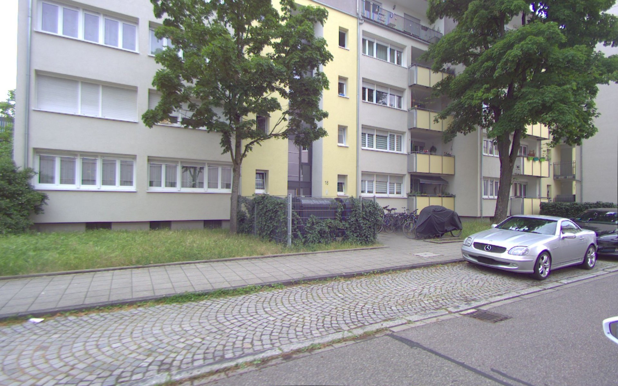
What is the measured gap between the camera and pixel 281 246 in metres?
8.65

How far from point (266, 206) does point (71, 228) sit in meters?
6.89

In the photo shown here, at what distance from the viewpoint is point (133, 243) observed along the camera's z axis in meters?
7.34

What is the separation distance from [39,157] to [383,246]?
13099 mm

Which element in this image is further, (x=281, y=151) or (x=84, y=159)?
(x=281, y=151)

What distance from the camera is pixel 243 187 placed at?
15401 millimetres

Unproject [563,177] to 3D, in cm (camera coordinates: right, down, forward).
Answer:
(2147, -145, 2698)

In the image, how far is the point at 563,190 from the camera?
27.6m

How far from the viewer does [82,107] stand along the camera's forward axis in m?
12.4

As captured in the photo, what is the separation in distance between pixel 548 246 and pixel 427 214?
4.75 meters

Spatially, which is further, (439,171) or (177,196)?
(439,171)

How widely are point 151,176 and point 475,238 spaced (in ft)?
41.7

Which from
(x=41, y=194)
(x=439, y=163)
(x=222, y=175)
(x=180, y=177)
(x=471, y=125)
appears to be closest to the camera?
(x=41, y=194)

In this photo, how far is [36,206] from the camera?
11.0 metres

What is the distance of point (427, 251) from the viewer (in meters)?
8.91

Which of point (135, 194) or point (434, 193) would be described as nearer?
point (135, 194)

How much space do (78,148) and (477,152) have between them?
71.1 ft

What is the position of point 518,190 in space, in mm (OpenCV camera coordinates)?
(16086, -361, 24601)

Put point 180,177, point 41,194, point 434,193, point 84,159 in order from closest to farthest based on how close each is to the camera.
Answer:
point 41,194 → point 84,159 → point 180,177 → point 434,193

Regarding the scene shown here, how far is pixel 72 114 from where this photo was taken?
1201 cm

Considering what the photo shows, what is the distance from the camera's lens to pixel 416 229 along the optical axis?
1190cm

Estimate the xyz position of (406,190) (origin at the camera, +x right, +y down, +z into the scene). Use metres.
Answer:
(6.24, -0.33, 20.91)

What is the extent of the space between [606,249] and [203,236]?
11392mm
